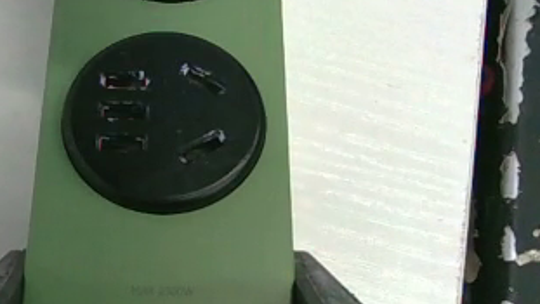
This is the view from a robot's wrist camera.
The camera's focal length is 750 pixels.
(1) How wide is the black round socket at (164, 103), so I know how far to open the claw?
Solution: Around 1.4 in
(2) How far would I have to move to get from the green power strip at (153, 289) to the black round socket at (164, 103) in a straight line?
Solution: Around 1.3 in
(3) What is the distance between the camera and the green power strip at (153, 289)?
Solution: Around 4.8 in
